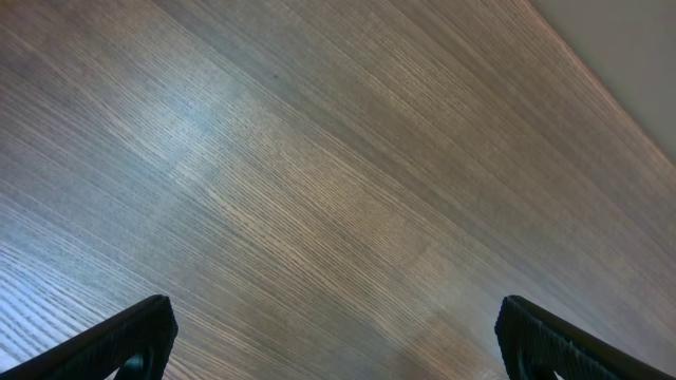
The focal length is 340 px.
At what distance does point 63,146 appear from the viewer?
27.2cm

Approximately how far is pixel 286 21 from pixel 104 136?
186mm

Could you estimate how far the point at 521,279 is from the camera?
37.4 centimetres

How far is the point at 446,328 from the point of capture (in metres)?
0.352

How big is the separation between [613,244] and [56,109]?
0.584 m

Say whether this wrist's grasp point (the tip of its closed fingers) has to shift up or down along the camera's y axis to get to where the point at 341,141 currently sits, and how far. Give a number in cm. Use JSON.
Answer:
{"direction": "up", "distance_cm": 8.0}

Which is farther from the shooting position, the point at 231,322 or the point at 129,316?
the point at 231,322

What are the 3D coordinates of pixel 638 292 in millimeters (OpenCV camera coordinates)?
(366, 125, 415)

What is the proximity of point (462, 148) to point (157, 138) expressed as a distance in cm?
28.9

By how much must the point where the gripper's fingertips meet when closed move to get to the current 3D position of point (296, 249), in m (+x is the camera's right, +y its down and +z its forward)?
(-0.039, 0.020, 0.221)

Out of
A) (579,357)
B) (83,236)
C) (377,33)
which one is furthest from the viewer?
(377,33)

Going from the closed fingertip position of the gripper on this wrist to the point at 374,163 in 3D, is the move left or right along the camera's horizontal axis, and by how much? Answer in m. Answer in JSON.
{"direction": "right", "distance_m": 0.035}

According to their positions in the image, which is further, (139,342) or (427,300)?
(427,300)

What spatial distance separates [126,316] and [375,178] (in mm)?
273

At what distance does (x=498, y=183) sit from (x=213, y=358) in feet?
1.076

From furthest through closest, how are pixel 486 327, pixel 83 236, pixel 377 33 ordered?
pixel 486 327, pixel 377 33, pixel 83 236

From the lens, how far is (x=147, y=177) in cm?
28.6

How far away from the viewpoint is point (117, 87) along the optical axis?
0.922ft

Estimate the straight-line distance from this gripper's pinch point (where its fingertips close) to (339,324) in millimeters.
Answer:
249

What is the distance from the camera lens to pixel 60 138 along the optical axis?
0.890 ft

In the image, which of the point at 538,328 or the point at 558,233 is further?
the point at 558,233

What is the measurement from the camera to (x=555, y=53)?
385mm

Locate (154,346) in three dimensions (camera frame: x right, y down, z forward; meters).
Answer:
(-0.047, 0.039, 0.086)

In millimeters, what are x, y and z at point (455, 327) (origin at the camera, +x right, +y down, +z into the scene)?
(121, 142, 355)

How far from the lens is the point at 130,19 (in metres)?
0.283

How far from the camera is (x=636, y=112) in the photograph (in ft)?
1.316

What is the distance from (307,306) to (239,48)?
243 mm
